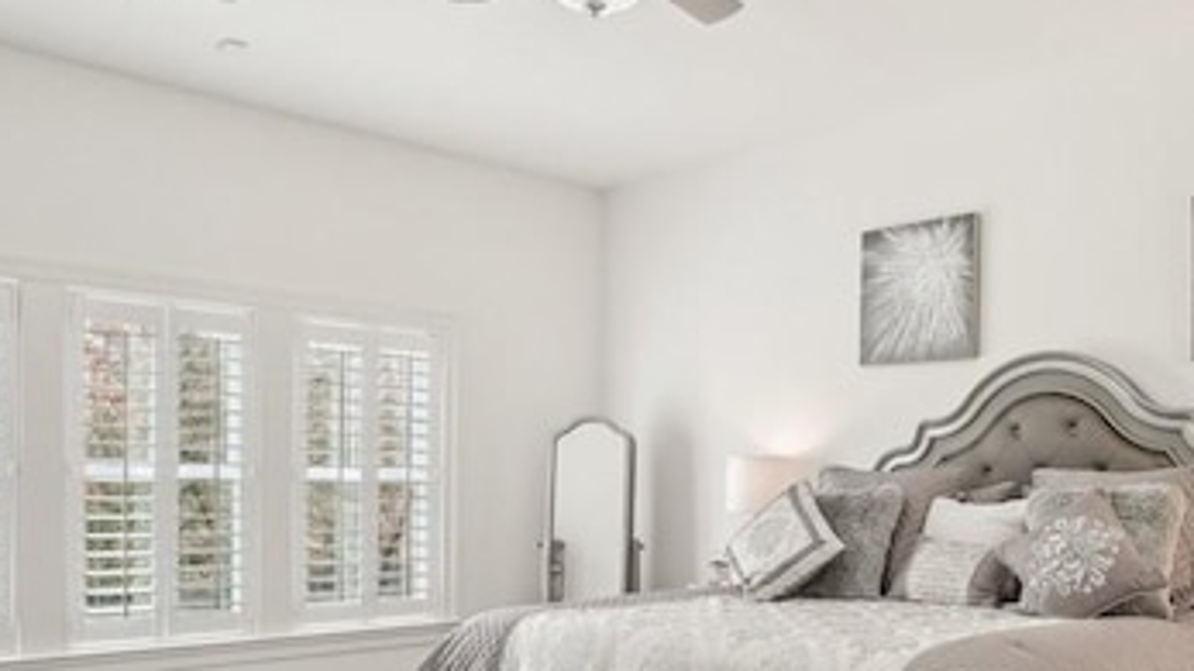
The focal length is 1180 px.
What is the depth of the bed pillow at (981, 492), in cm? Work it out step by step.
Edges: (956, 500), (1025, 485)
Actual size ≈ 26.0 cm
Size in the image = √((1025 − 956)² + (500 − 485)²) = 71 px
Distance = focal length × actual size ÷ size in the image = 1180 × 26.0 ÷ 71 = 432.1 cm
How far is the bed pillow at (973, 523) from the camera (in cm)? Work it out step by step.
Edges: (922, 523), (1025, 525)
Actual size ≈ 34.6 cm
Size in the image = √((1025 − 922)² + (525 − 523)²) = 103 px
Distance = focal length × actual size ÷ size in the image = 1180 × 34.6 ÷ 103 = 396.4 cm
